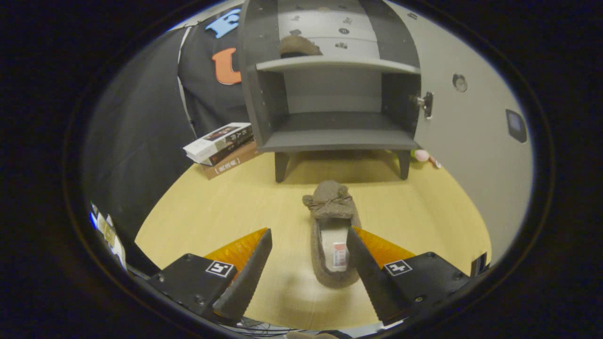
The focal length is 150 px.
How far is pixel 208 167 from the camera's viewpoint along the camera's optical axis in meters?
0.18

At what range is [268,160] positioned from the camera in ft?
0.71

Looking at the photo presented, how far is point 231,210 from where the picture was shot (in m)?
0.14

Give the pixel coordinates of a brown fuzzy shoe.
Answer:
(330,226)

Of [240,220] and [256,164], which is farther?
[256,164]

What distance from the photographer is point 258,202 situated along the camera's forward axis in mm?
149

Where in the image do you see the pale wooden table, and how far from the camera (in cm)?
(212,212), 13.7 cm

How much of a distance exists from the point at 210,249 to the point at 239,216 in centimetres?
4.8

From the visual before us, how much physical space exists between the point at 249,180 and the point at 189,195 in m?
0.09

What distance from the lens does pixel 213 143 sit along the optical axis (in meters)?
0.17

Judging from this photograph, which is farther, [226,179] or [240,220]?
[226,179]

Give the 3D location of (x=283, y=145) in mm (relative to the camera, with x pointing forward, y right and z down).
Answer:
(130, -19, -30)

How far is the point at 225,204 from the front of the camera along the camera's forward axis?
0.483ft

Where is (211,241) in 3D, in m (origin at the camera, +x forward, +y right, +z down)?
(0.108, -0.085, 0.069)

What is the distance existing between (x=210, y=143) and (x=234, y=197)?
0.09 m

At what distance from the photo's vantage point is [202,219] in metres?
0.13

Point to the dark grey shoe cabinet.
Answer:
[330,136]

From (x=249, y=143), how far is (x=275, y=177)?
0.09m

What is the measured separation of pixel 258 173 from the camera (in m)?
0.19
